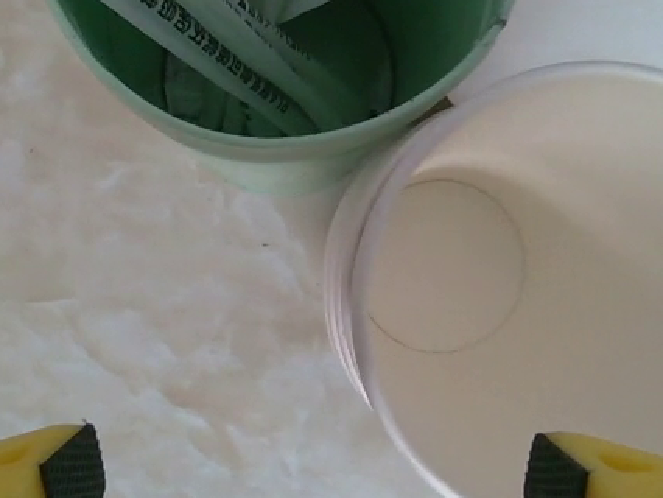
Q: Kindly provide the distance between the green paper cup at pixel (287, 150) and pixel (221, 484). Answer in centimetres.
A: 20.7 cm
Q: the depth at pixel (129, 357) (centimetres)?
A: 27.9 cm
Q: How far into the scene is the green paper cup at pixel (287, 150), counting from the camera (centimetres)?
A: 13.0 cm
Q: Looking at this photo, what's the depth of pixel (221, 484) (centimetres)?
A: 28.5 cm
Q: What's the range from the camera to pixel (125, 358) (centimetres)?
A: 27.9 cm
Q: Along the viewing direction, how far away is pixel (226, 256) (centimetres)?
A: 28.1 cm
Q: What's the range from the camera to pixel (528, 42) (centimetres)?
A: 27.3 cm
